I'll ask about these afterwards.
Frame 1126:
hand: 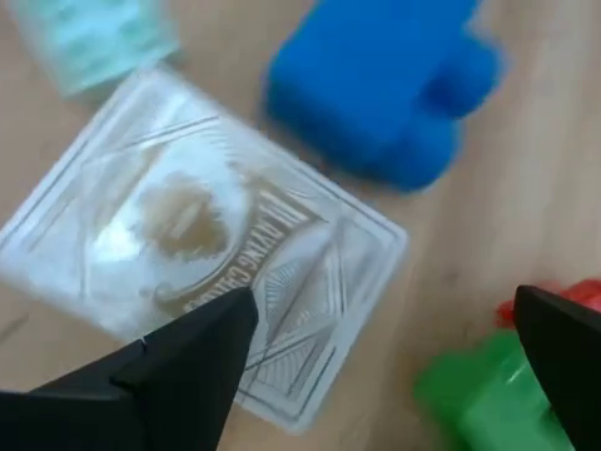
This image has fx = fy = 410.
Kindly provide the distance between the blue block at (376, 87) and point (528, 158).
about 6.2 centimetres
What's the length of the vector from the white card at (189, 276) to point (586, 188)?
about 14.2 centimetres
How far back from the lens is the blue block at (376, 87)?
about 12.1 centimetres
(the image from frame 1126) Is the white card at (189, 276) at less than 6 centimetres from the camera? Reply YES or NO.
NO
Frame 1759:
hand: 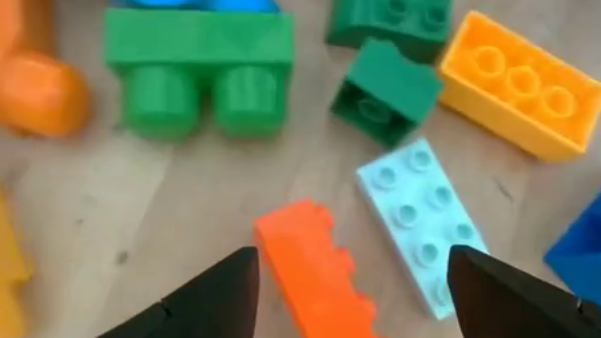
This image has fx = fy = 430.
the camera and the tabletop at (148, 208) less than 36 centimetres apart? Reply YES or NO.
YES
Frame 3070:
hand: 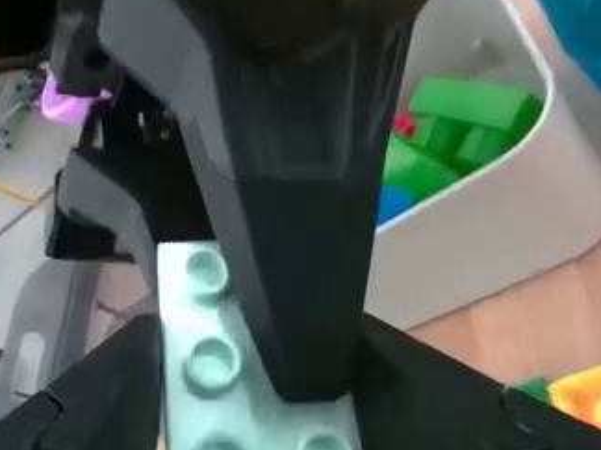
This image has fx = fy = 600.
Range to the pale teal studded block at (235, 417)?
about 9.3 centimetres
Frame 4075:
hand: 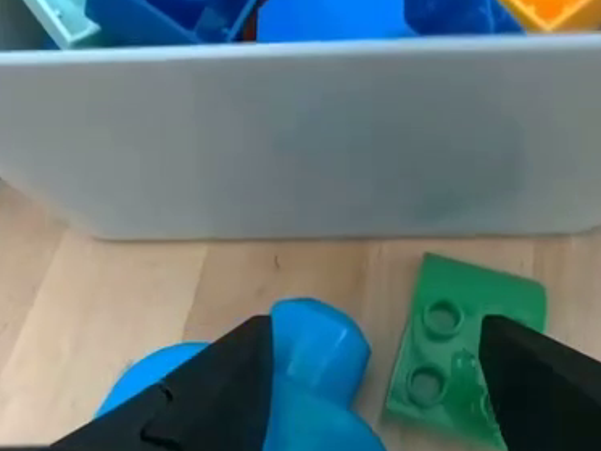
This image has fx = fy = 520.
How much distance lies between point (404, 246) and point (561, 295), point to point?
about 4.0 centimetres
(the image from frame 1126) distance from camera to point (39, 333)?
about 11.6 centimetres
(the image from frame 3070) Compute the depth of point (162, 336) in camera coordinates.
about 9.8 centimetres
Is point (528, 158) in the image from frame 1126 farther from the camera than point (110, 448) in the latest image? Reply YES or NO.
YES
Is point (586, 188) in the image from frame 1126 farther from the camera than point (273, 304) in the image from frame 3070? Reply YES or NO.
YES
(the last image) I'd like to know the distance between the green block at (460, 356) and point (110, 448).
about 8.2 centimetres
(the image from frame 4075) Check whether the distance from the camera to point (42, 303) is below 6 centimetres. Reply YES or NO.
NO
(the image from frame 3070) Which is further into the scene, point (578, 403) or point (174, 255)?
point (578, 403)
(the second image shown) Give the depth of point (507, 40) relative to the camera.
about 17.3 centimetres
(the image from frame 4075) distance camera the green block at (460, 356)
about 11.5 centimetres
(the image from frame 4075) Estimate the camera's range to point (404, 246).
about 13.1 centimetres
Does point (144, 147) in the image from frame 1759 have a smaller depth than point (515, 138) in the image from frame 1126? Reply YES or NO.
NO
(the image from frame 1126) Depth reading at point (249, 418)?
about 12.4 centimetres
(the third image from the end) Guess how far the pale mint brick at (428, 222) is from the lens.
about 16.3 centimetres
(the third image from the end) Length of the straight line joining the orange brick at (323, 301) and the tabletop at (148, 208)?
about 7.7 centimetres
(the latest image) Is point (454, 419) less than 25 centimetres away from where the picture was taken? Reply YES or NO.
YES
